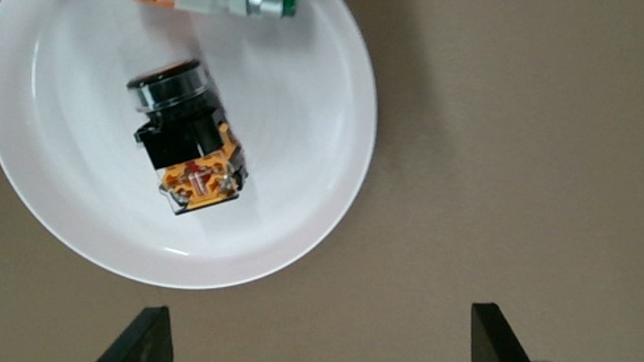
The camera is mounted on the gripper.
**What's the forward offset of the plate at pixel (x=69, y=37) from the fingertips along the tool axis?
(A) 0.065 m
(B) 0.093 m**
B

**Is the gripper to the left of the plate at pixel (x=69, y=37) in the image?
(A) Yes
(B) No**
B

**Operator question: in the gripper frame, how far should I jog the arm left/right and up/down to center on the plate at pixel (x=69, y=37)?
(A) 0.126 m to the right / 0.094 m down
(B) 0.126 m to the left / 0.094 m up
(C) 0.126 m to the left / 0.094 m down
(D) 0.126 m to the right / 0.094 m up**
B

